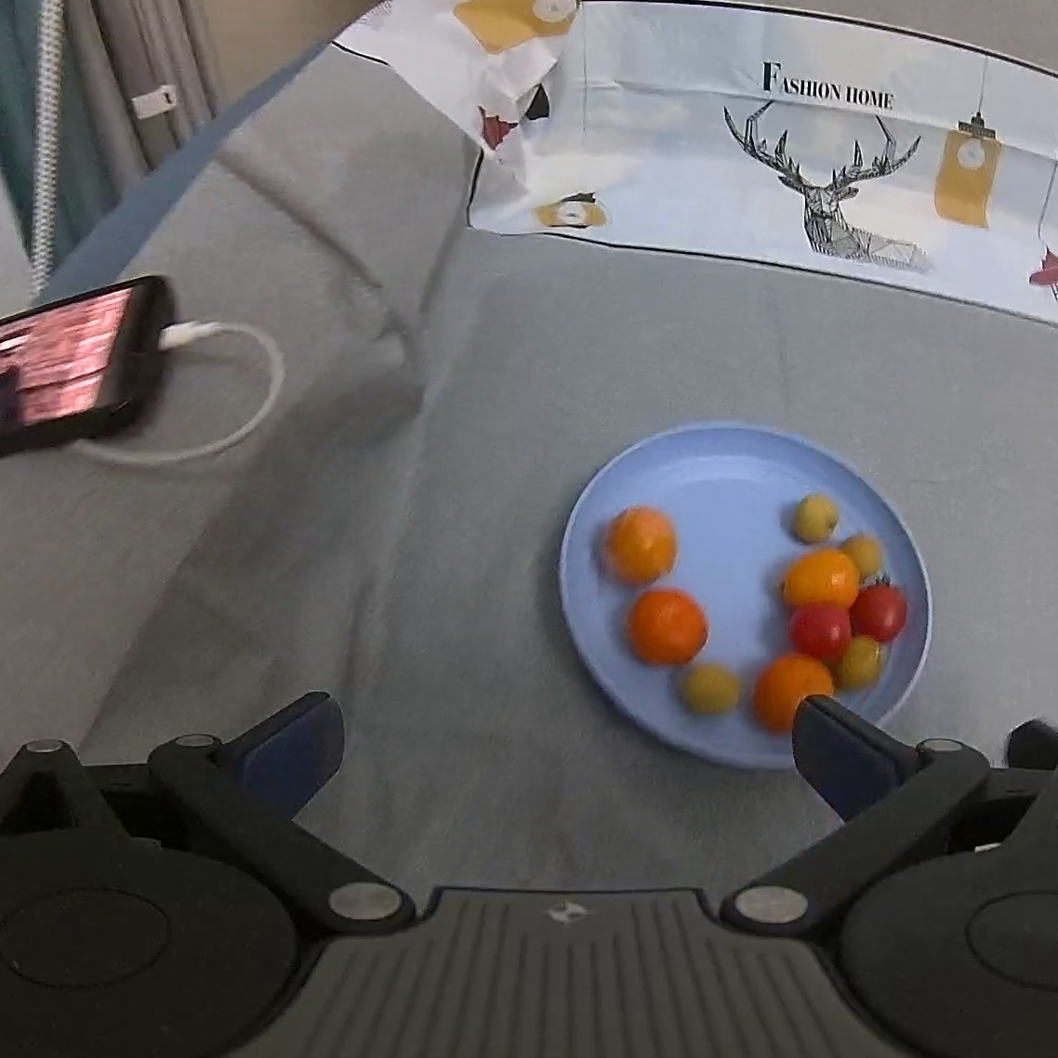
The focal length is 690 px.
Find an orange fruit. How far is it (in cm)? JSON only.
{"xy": [667, 623], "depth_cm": 31.6}
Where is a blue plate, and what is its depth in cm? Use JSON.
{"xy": [729, 484], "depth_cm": 38.5}
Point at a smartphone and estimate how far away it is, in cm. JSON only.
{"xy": [78, 366], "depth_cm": 21.0}
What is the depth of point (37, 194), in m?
0.45
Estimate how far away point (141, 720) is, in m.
0.19
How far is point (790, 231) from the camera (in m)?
0.55
